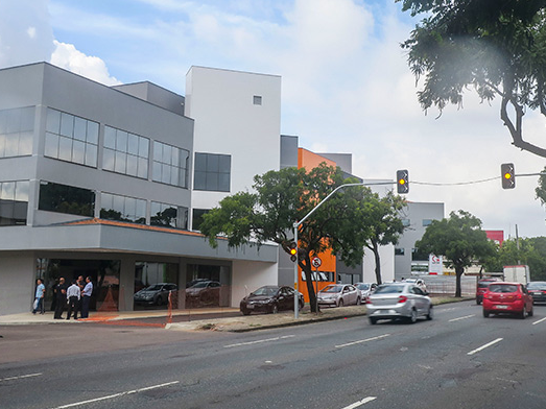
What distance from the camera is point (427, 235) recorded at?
169 feet

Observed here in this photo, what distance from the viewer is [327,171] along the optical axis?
30.0m

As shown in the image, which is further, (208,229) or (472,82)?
(208,229)

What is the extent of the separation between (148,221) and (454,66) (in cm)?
2720

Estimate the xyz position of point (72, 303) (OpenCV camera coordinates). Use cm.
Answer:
(-934, 460, 2840)

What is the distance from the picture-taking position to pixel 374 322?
2414 centimetres

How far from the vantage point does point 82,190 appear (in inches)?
1314

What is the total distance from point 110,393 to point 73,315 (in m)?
21.7

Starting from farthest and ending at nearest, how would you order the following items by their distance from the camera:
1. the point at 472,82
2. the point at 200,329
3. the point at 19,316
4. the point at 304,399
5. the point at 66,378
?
the point at 19,316
the point at 200,329
the point at 472,82
the point at 66,378
the point at 304,399

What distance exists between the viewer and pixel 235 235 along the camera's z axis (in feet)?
95.8

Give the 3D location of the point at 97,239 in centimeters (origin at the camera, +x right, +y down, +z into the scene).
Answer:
(-843, 168, 2923)

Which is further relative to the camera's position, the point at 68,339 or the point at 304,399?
the point at 68,339

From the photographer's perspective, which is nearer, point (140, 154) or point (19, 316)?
point (19, 316)

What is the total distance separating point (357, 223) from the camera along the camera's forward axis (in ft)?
94.6

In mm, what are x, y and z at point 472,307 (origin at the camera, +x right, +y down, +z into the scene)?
(12450, 6421, 36933)

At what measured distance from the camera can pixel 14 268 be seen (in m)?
31.8

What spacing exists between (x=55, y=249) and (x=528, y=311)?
2312cm

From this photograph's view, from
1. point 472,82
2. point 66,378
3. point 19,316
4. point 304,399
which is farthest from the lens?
point 19,316

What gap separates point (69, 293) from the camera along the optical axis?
2780cm

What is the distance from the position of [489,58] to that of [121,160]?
85.4 ft

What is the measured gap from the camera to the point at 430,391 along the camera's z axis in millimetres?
9215

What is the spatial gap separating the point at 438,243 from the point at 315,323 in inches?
1077

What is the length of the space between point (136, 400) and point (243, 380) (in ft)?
7.31
